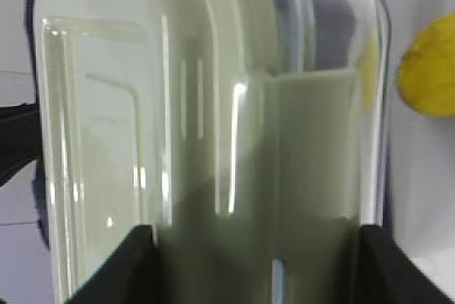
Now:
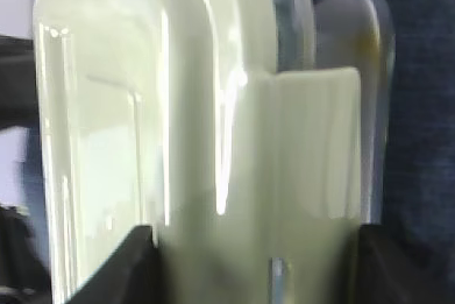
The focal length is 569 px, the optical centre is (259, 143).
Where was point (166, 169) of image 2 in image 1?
moved
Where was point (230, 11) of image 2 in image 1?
moved
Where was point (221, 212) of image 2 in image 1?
moved
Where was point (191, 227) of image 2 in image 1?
moved
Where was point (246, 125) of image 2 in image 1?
moved
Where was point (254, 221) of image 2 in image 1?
moved
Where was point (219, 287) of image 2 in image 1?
moved
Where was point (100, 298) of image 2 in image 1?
on the gripper
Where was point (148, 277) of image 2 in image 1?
on the gripper
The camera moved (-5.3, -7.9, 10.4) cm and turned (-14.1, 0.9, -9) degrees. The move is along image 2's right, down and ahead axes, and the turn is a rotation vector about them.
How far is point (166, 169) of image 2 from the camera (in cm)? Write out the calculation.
Same point in image 1: it moved, so can't triangulate
Estimated depth ≈ 10.1 cm
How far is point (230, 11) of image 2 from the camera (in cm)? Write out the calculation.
Same point in image 1: it moved, so can't triangulate
Estimated depth ≈ 8.9 cm
